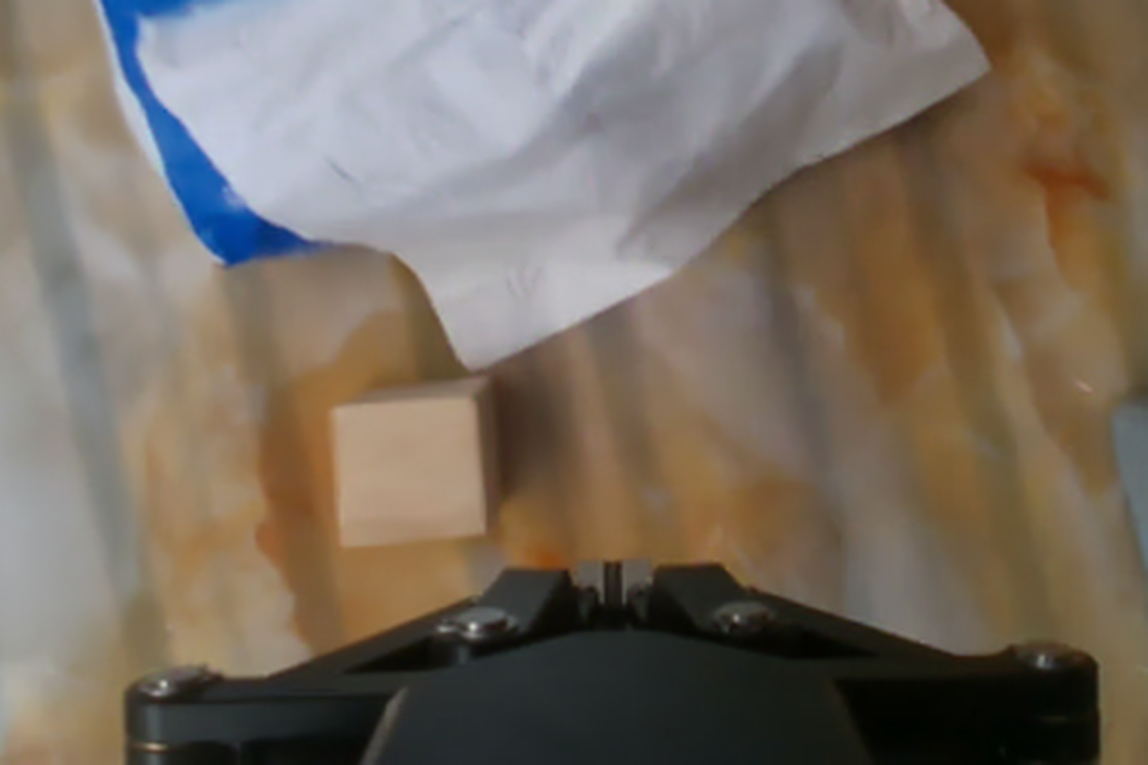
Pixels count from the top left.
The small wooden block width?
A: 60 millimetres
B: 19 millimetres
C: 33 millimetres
C: 33 millimetres
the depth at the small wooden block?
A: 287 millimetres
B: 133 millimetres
A: 287 millimetres
